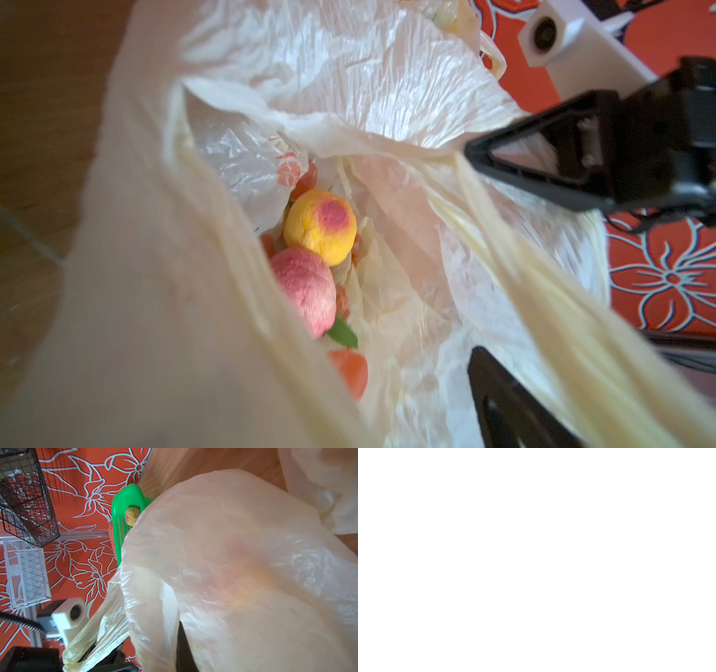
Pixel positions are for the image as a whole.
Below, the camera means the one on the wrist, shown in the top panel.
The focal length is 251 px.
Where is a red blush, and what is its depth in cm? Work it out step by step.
Location: (334, 215)
Edge pixels: (331, 200), (335, 230)
Apparent span = √((335 - 331)² + (230 - 200)²) = 30 px
Physical span ≈ 2.5 cm
Distance = focal length × physical span / apparent span = 251 × 2.5 / 30 = 20.9 cm
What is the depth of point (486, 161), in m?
0.142
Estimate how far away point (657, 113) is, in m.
0.123
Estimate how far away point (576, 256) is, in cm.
15.0
